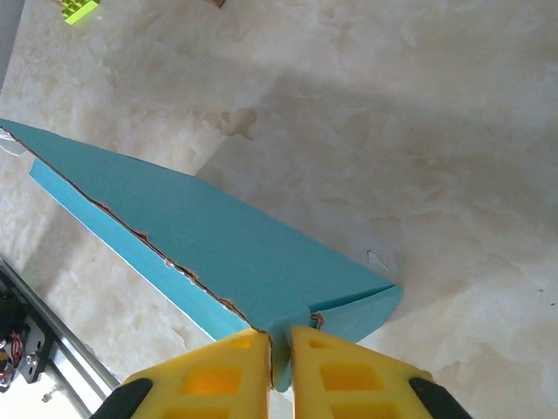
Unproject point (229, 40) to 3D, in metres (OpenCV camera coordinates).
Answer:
(-0.045, -0.156, 0.308)

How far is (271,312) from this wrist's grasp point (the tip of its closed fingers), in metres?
0.009

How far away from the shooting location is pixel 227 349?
2.97 inches

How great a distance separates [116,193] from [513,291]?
0.205 meters

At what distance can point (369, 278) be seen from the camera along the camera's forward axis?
19.2 cm

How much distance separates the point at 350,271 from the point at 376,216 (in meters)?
0.055

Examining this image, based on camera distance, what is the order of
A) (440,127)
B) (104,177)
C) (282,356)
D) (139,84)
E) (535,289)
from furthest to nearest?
(139,84) → (440,127) → (535,289) → (104,177) → (282,356)

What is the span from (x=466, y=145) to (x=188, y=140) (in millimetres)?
231

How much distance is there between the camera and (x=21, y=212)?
1.575 feet

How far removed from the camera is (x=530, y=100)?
188 millimetres

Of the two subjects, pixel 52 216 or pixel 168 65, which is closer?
pixel 168 65

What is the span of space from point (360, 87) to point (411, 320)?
158 mm

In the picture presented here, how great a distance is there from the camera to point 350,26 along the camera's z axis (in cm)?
24.8

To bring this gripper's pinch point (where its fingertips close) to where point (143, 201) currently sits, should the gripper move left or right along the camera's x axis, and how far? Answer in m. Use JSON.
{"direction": "left", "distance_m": 0.059}

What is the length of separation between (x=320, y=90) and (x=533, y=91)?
13.1 cm

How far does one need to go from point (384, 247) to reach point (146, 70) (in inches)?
12.26

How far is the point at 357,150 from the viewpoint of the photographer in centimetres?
23.6

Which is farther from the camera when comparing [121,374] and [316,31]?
[121,374]

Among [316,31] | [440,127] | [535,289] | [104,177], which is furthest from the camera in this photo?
[316,31]

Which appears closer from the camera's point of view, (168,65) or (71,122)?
(168,65)

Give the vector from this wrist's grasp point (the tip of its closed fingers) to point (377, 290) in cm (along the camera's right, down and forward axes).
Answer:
(5.0, 0.4, 8.3)

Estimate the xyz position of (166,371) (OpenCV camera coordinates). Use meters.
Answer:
(-0.022, 0.031, 0.066)

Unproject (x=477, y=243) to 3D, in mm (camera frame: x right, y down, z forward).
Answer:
(113, 17, 194)

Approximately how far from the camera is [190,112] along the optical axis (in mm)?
325

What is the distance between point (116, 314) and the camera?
13.81 inches

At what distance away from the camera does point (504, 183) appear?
0.190m

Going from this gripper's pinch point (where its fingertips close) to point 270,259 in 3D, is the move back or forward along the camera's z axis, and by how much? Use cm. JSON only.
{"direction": "forward", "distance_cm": 5.1}
